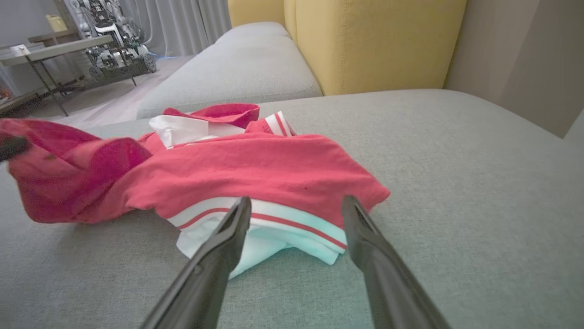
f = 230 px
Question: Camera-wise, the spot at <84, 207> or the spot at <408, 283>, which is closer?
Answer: spot at <408, 283>

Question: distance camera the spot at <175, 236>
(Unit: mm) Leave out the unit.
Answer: 204

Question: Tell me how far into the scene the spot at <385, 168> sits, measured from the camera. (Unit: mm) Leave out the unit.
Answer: 251

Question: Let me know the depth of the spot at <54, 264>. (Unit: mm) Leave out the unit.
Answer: 193

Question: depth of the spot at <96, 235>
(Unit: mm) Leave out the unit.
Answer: 211

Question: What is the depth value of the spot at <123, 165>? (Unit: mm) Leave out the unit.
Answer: 195

